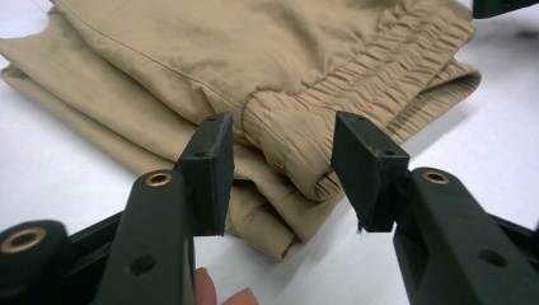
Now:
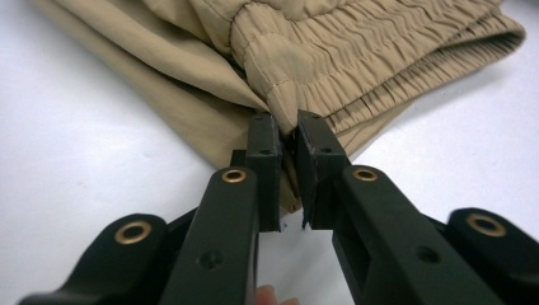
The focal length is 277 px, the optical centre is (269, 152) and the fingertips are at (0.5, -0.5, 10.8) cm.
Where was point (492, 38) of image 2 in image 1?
[456, 81]
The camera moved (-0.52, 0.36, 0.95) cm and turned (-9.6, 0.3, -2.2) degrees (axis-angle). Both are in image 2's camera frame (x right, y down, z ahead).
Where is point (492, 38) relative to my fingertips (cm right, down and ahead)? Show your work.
Same point in image 1: (456, 81)
Lens distortion: small
With the camera's turn undone = (456, 81) rotated by (9.6, -0.3, 2.2) degrees = (468, 37)
Shift in x = 468 - 492 = -24 px
Pixels from centre = 468 - 269 = 199 px
Depth = (focal length × move right - pixels from centre × move ahead) / shift = (277 × (-0.52) - 199 × 0.95) / (-24) = (-144.04 - 189.05) / (-24) = -333.09 / (-24) = 13.9 cm
Right of the camera = (x - centre x) × depth / focal length = (492 - 269) × 13.9 / 277 = 11.2 cm
Down from the camera = (y - centre y) × depth / focal length = (38 - 152) × 13.9 / 277 = -5.7 cm
Offset = (right, down, depth) - fingertips = (11.2, -5.7, 13.9) - (0.5, -0.5, 10.8) = (10.7, -5.2, 3.1) cm
Between the fingers? no
